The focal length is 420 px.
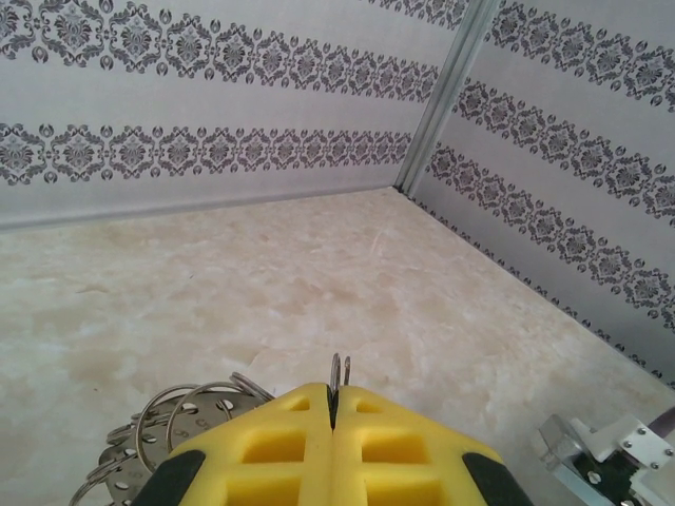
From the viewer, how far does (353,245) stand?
631mm

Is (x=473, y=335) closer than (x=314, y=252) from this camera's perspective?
Yes

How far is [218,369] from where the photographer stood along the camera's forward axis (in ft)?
1.249

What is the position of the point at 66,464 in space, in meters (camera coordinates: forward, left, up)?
(0.282, 0.181, -0.143)

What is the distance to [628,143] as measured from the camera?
624 millimetres

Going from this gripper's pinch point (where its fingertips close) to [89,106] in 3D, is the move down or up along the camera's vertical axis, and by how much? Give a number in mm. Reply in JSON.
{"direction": "up", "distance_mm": 200}

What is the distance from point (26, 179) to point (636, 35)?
2.713ft

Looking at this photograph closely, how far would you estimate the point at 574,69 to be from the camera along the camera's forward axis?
25.93 inches

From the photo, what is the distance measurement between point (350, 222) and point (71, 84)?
416 millimetres

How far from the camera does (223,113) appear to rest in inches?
22.19

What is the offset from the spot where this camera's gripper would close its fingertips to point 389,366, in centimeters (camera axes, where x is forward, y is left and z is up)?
(35.4, -6.3, -8.4)

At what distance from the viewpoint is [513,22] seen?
2.340 ft

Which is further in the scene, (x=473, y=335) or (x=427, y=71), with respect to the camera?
(x=427, y=71)

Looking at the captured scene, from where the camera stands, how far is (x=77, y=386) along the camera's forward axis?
0.328 metres

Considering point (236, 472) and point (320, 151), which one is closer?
point (236, 472)

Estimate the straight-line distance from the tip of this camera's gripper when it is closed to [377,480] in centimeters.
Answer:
3.5

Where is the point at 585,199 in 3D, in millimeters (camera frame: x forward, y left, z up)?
(680, -423, 94)

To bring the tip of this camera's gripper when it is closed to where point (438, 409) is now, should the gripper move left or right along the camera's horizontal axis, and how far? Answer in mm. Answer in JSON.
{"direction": "right", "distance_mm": 108}

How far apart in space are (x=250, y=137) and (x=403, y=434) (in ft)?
1.955

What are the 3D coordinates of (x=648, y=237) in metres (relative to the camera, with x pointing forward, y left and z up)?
(0.627, -0.485, 0.029)

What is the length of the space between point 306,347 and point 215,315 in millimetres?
100

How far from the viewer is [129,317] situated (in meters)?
0.398

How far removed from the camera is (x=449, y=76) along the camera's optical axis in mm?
798

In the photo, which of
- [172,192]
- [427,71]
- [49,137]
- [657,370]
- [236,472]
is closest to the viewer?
[236,472]

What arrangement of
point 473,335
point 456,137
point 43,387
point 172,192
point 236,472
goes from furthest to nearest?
1. point 456,137
2. point 172,192
3. point 473,335
4. point 43,387
5. point 236,472

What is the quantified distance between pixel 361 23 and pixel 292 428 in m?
0.668

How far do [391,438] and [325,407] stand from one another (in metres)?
0.014
